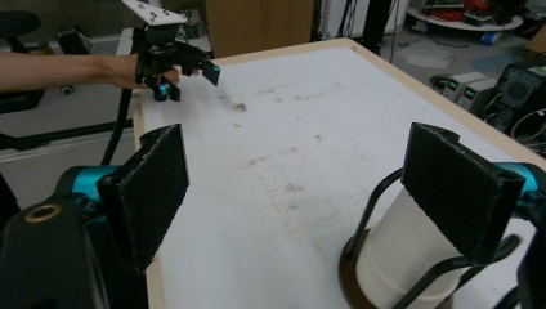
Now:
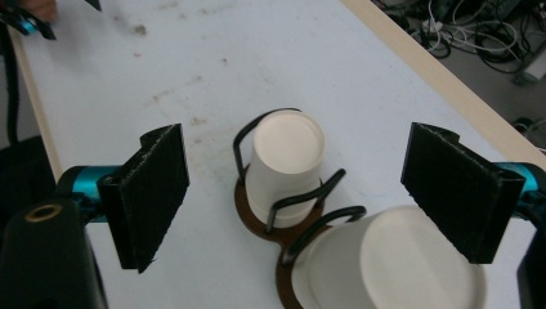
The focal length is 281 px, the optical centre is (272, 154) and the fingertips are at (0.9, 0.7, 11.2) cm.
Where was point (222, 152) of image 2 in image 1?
[320, 221]
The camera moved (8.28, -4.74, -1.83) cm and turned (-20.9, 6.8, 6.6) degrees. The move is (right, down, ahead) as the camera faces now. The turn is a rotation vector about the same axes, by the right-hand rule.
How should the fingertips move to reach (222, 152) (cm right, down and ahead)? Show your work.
Match in image 1: (320, 221)
Lens distortion: small
Corrected for the turn = (320, 221) rotated by (20.9, -6.8, -6.6) degrees = (287, 113)
Shift in x = 287 - 222 = 65 px
Pixels from centre = 287 - 272 = 15 px
Depth = (focal length * move right - pixels from centre * move ahead) / shift = (281 * 8.28 - 15 * (-1.83)) / 65 = (2326.68 - (-27.45)) / 65 = 2354.13 / 65 = 36.2 cm
Right of the camera = (x - centre x) * depth / focal length = (222 - 272) * 36.2 / 281 = -6.4 cm
Down from the camera = (y - centre y) * depth / focal length = (152 - 154) * 36.2 / 281 = -0.3 cm
From the fingertips = (right, down, depth) - fingertips = (-6.4, -0.3, 36.2) - (0.9, 0.7, 11.2) = (-7.3, -1.0, 25.0) cm
Between the fingers? no
